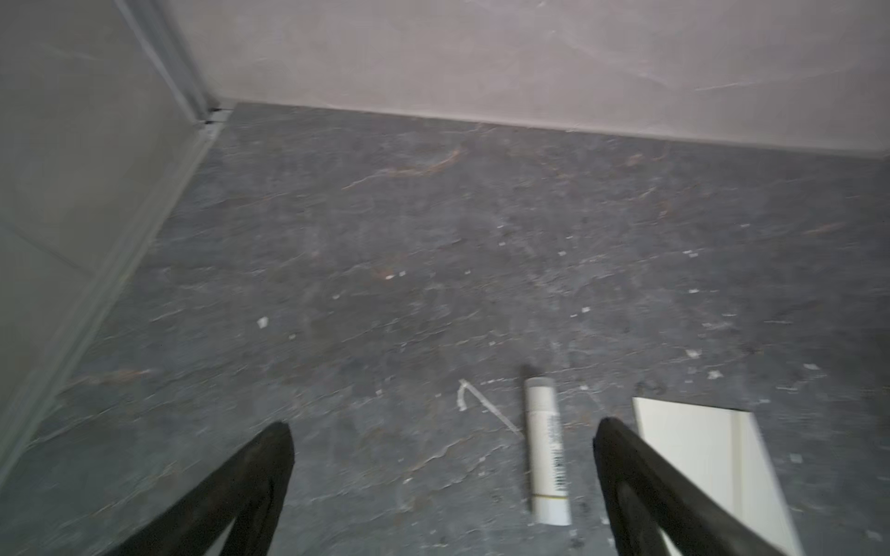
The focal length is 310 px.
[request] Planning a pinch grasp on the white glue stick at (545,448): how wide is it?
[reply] 2.8 cm
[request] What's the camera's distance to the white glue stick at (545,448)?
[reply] 25.0 cm
